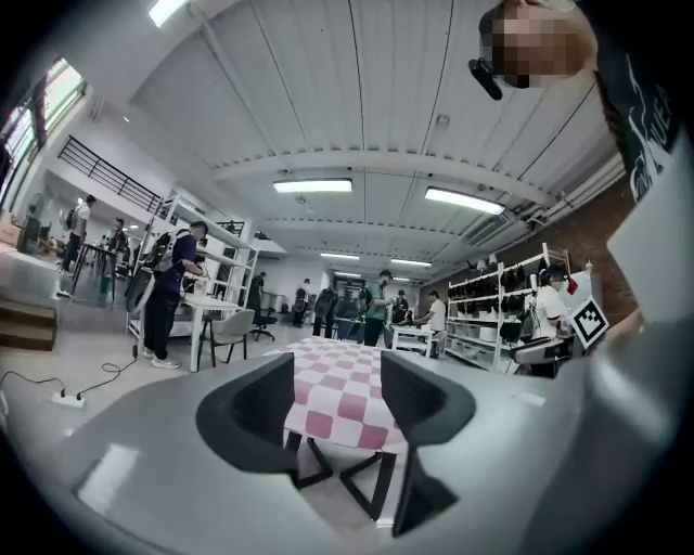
**Question:** What's the camera's distance to the spot at pixel column 246, row 297? Measure in cm. Roughly is fine. Digits only.
**Answer:** 306

**Question:** What's the camera's distance to the spot at pixel column 281, row 153? Measure in cm. Roughly is fine. Digits only.
**Answer:** 197

**Question:** Determine whether the spot at pixel column 390, row 183 is positioned at a distance of less than 490 centimetres from the camera. Return a boolean.
**Answer:** True

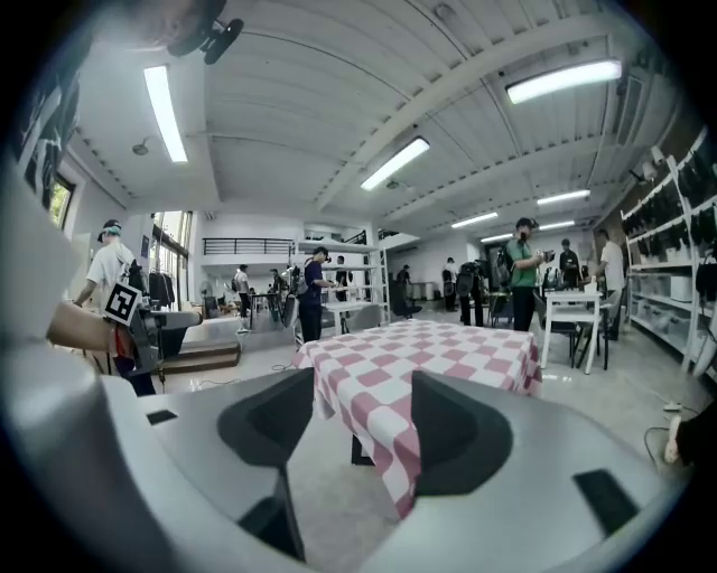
**Question:** What's the camera's distance to the spot at pixel column 399, row 204? Measure in cm. Roughly is fine. Digits only.
**Answer:** 378

**Question:** What's the camera's distance to the spot at pixel column 497, row 184? Measure in cm. Roughly is fine. Digits only.
**Answer:** 256

**Question:** Determine whether the spot at pixel column 393, row 414 is positioned at a distance of less than 51 centimetres from the camera. Return a boolean.
**Answer:** True

